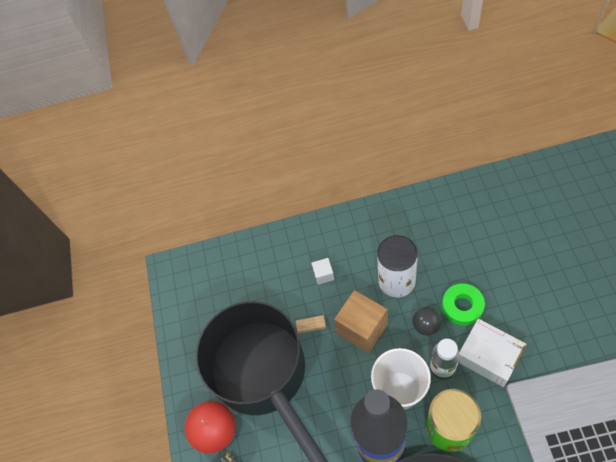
<question>How far does the camera sit from the bottle at <379, 427> in cm? Round it. Reply in plain English.</question>
<answer>Seen from the camera, the bottle at <379, 427> lies at a depth of 80 centimeters.</answer>
<question>Checking: how far is the spot at <116, 306> from my camera right now in cm? Round it. Reply in plain English.</question>
<answer>The photo places the spot at <116, 306> at a depth of 200 centimeters.</answer>
<question>Guess how far the spot at <239, 335> is from the lens. (in cm) Round it. Reply in plain English.</question>
<answer>The spot at <239, 335> sits 113 centimeters from the camera.</answer>
<question>From where this photo was taken, how far away is the can at <396, 266> in cm? Round it. Reply in plain English.</question>
<answer>From the lens, the can at <396, 266> is about 103 centimeters away.</answer>
<question>Tell me if the spot at <479, 25> is nearer to the camera than 100 centimeters. Yes or no?</question>
<answer>no</answer>
<question>Give me the depth of the block at <361, 321>. (in cm) Round it. Reply in plain English.</question>
<answer>Measured from the camera, the block at <361, 321> is 104 centimeters away.</answer>
<question>Between the block at <361, 321> and the can at <396, 266>, what's the distance in cm? Round it. Reply in plain English.</question>
<answer>A string stretched from the block at <361, 321> to the can at <396, 266> would measure 11 centimeters.</answer>
<question>What depth would a depth sensor at the camera report for the spot at <406, 289> in cm? Round it. Reply in plain English.</question>
<answer>From the lens, the spot at <406, 289> is about 110 centimeters away.</answer>
